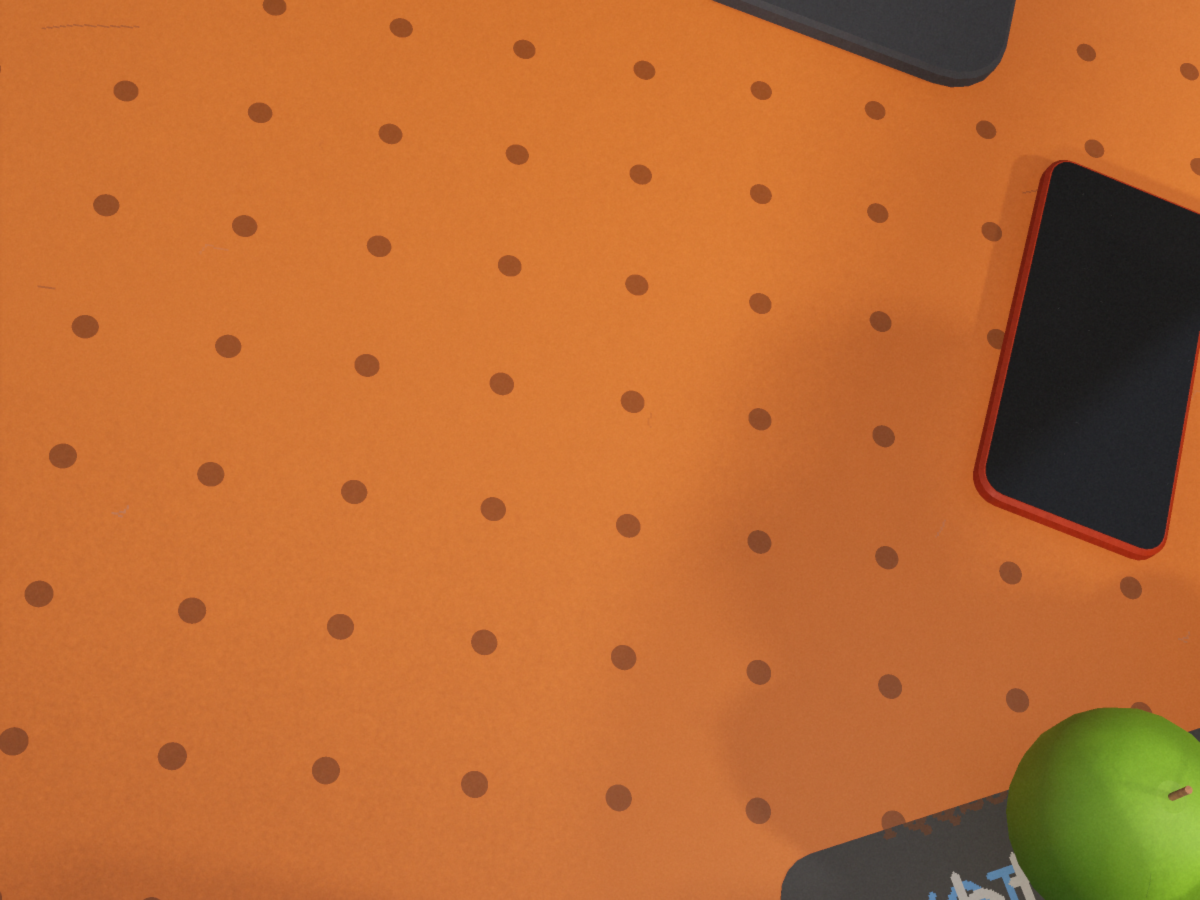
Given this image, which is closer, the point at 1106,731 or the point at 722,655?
the point at 1106,731

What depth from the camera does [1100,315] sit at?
27.60 inches

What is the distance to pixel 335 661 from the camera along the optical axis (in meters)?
0.587

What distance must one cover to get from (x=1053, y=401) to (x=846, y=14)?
0.178 metres

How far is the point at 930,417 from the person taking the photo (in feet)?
2.215

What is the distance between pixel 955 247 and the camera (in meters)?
0.708

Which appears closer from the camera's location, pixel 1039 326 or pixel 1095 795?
pixel 1095 795

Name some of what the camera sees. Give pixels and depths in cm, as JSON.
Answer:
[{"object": "phone", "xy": [1096, 364], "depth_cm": 69.2}]

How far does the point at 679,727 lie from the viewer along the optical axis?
60.5 cm

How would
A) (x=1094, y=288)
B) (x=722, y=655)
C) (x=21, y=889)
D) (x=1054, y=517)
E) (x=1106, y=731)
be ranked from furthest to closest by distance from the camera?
(x=1094, y=288) → (x=1054, y=517) → (x=722, y=655) → (x=1106, y=731) → (x=21, y=889)

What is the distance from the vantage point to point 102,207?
630mm

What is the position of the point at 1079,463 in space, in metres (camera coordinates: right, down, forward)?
(0.177, 0.005, 0.673)

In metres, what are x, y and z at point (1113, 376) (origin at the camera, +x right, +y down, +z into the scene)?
(0.195, -0.028, 0.691)

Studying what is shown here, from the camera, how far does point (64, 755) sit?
0.556 meters

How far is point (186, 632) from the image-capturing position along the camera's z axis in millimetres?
580

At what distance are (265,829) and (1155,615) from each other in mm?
328

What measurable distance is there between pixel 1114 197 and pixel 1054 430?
112 millimetres

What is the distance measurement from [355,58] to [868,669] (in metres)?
0.292
